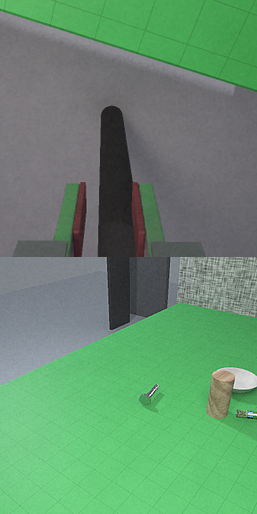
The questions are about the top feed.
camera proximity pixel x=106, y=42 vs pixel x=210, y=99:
Pixel x=106, y=42.
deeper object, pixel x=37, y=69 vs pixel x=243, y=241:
Pixel x=243, y=241.
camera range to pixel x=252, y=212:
5.0 ft.
